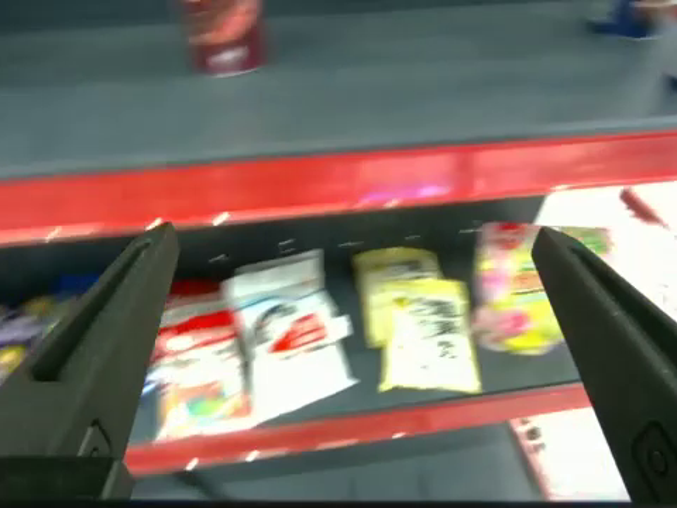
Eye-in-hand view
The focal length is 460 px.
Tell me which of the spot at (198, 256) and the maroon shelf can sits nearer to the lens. The maroon shelf can
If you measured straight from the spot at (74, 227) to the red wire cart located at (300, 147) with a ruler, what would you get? The camera can't see the red wire cart from here.
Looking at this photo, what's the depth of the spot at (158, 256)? Approx. 11.4 centimetres
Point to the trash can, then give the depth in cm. I don't see any trash can in this image.
